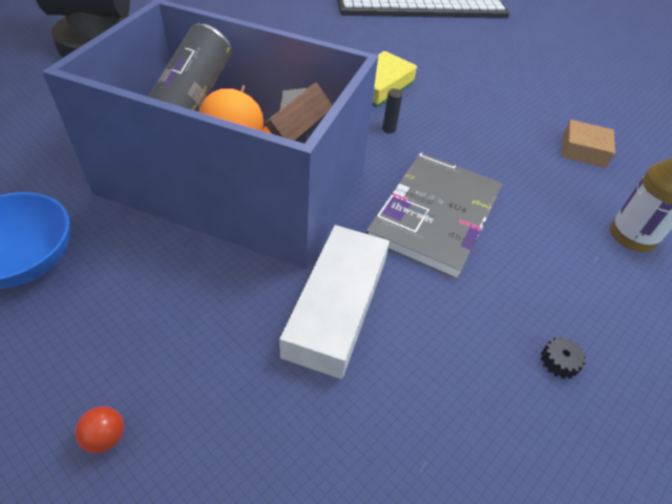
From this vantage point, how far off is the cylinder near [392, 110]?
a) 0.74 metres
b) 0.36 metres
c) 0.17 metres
a

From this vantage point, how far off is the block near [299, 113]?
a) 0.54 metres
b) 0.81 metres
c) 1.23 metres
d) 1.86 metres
a

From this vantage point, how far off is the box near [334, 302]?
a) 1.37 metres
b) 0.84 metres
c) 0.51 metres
c

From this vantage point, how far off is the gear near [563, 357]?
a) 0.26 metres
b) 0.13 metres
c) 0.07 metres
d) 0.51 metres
d

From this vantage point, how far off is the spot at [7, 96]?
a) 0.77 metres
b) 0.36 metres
a

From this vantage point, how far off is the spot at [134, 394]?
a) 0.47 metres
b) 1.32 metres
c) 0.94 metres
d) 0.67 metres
a

